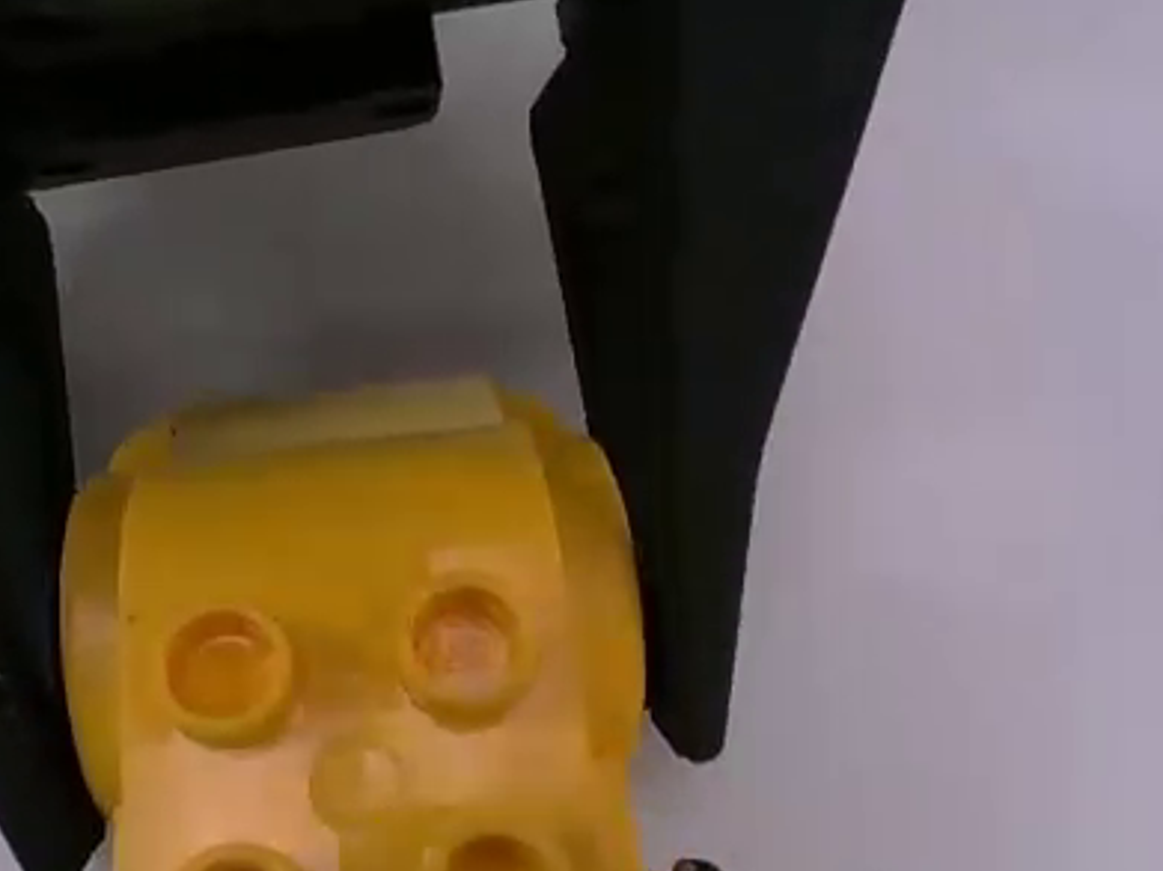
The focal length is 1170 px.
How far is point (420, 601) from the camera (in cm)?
8.4
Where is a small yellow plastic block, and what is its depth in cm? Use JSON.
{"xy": [355, 616], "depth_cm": 8.5}
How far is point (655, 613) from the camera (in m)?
0.11
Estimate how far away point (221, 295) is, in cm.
15.9
